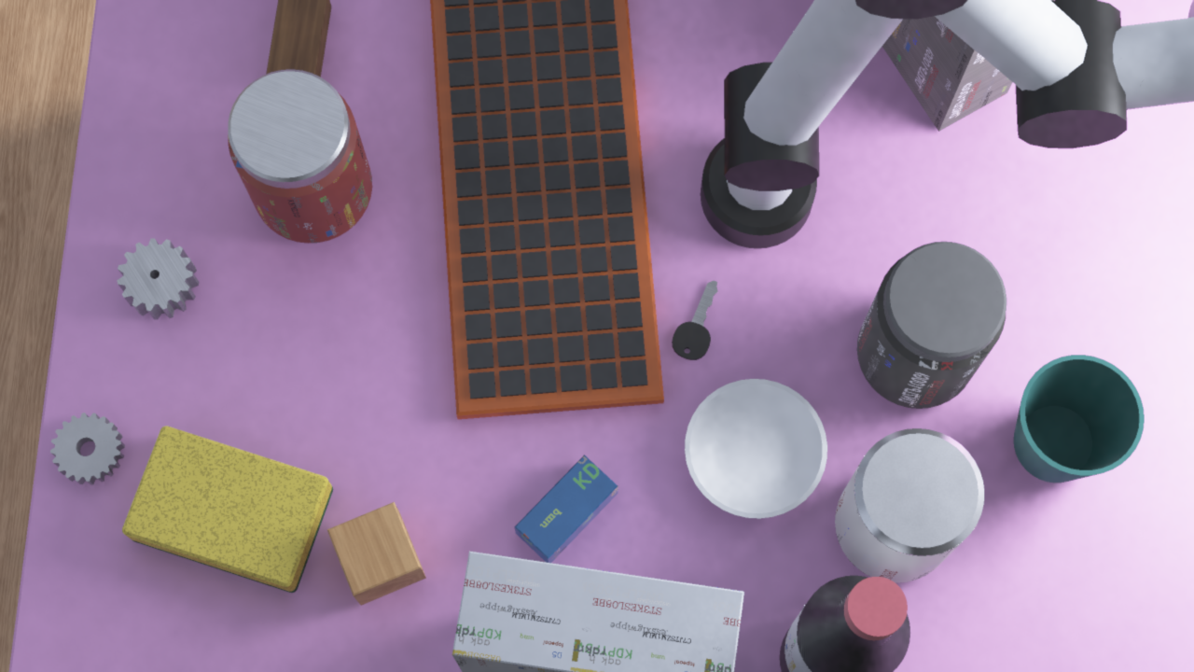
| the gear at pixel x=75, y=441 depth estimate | 4.2 feet |
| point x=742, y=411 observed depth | 4.2 feet |
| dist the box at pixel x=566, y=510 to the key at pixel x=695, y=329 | 0.5 feet |
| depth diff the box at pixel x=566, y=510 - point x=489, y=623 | 0.6 feet |
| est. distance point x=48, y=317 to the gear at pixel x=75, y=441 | 3.3 feet |
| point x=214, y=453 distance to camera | 4.1 feet |
